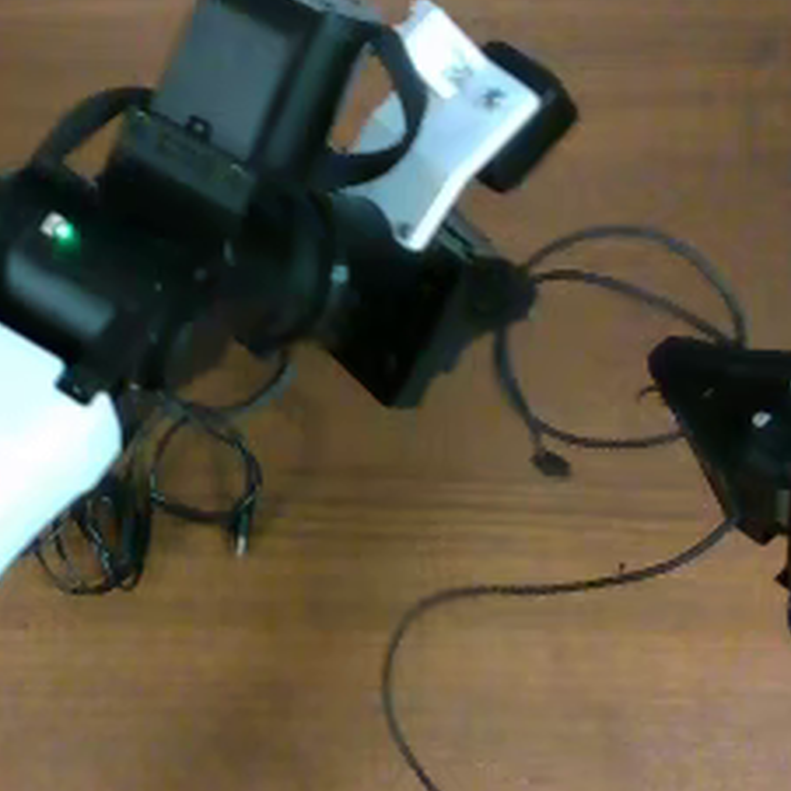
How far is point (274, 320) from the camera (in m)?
0.57
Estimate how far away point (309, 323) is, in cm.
58.3
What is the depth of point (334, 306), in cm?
58.0
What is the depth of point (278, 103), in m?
0.51
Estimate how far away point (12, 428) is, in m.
0.46
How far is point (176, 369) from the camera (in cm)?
48.5
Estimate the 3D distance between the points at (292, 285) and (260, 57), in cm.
9.4
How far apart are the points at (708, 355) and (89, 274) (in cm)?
30.3
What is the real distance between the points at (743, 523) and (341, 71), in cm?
25.7
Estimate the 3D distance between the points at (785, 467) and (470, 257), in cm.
13.7
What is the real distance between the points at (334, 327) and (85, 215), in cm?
14.0
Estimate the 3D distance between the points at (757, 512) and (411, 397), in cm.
14.5
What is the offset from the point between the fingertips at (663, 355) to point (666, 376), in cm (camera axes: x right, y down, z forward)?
-0.2, 0.9, -1.1
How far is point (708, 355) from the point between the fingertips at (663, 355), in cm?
2.0
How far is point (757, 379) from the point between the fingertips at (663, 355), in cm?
4.1
